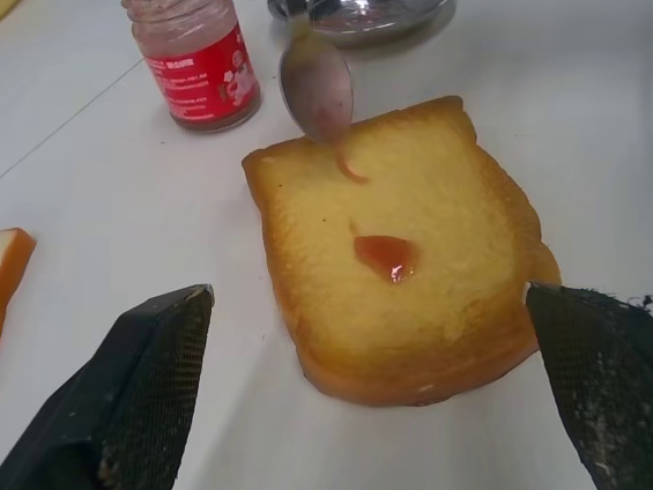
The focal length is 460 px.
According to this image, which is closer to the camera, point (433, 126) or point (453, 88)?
point (433, 126)

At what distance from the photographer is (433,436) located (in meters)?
0.149

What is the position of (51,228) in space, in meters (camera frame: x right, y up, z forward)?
(-0.150, 0.009, 0.250)

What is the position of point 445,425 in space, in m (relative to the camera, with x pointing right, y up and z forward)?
(0.040, -0.061, 0.151)

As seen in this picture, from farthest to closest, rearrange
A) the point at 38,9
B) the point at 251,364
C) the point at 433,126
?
the point at 38,9 → the point at 433,126 → the point at 251,364

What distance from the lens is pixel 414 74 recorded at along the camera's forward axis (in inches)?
11.43

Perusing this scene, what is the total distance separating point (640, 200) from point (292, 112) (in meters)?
0.155

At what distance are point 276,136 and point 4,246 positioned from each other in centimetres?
15.4

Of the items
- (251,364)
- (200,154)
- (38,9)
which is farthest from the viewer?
(38,9)

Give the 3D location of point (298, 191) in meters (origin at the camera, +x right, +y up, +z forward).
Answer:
(-0.012, 0.023, 0.203)

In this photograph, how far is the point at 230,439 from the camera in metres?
0.159

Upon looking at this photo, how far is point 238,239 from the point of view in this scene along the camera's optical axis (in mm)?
223

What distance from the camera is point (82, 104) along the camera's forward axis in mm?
337

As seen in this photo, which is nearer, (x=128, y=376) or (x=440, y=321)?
(x=128, y=376)

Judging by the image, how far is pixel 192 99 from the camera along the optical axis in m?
0.262

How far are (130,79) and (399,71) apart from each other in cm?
20.4

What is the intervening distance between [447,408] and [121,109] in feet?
0.959

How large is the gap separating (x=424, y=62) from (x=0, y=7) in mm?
448

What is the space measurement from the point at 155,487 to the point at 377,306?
98 millimetres

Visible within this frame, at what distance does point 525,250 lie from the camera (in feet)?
0.533

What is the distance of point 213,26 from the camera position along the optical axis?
241mm

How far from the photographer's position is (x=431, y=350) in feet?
0.470

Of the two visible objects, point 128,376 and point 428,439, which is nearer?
point 128,376
